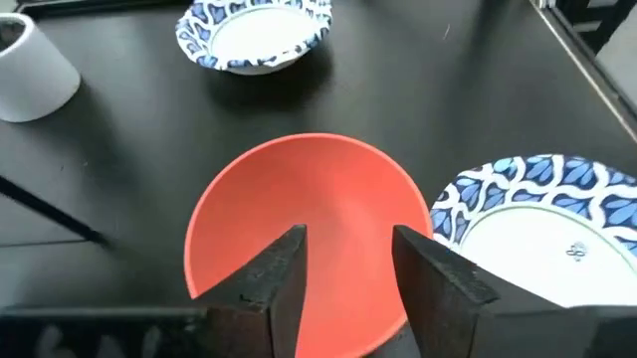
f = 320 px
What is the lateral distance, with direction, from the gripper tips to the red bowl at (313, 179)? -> Close to 1.7 cm left.
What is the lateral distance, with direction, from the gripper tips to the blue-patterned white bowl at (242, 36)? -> Close to 11.3 cm left.
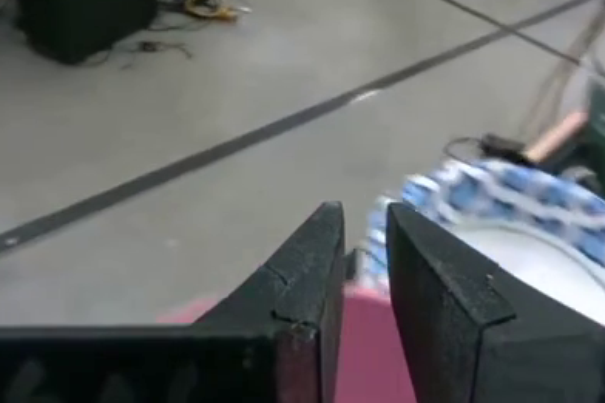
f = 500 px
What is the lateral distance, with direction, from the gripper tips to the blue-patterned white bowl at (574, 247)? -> Close to 14.7 cm right.
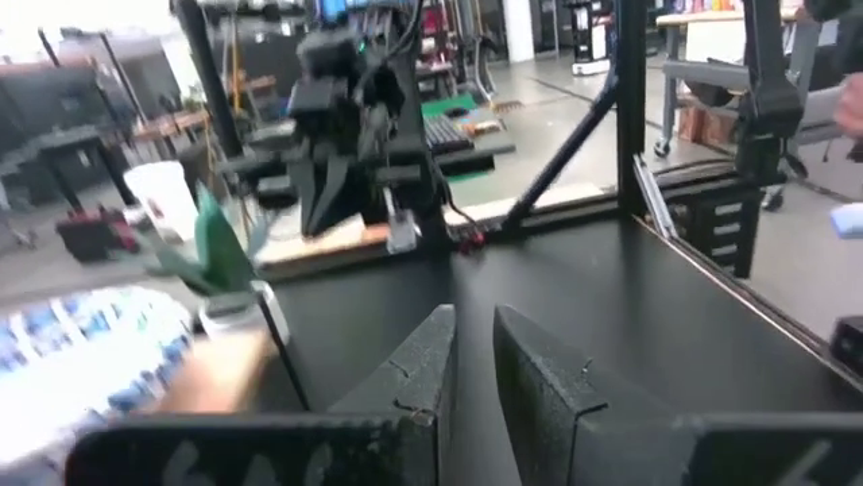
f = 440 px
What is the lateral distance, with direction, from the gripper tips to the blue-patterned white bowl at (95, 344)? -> Close to 28.4 cm left.
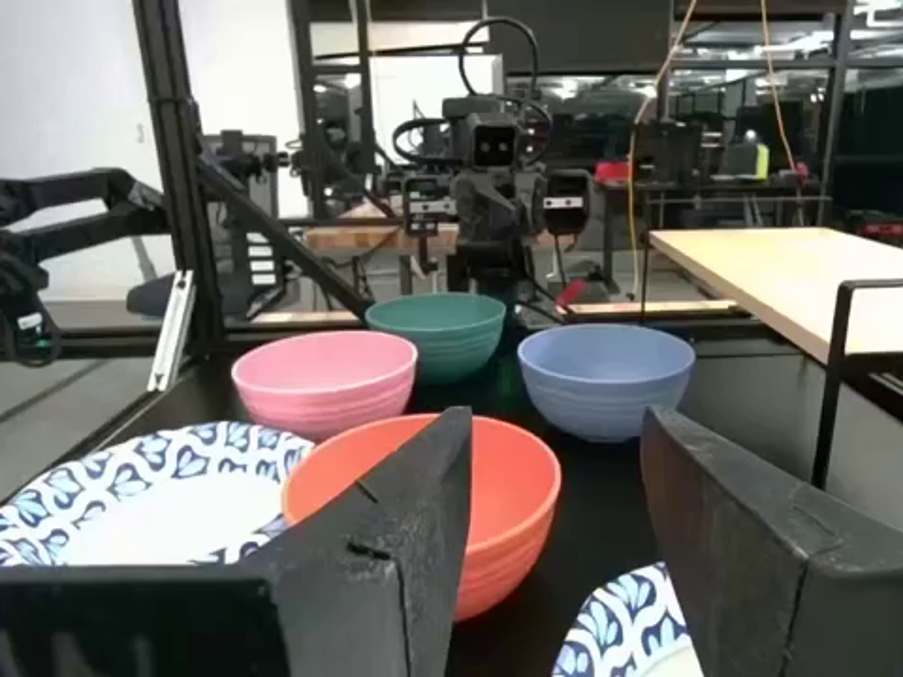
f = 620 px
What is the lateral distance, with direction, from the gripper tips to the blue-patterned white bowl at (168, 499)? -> Close to 25.2 cm left.
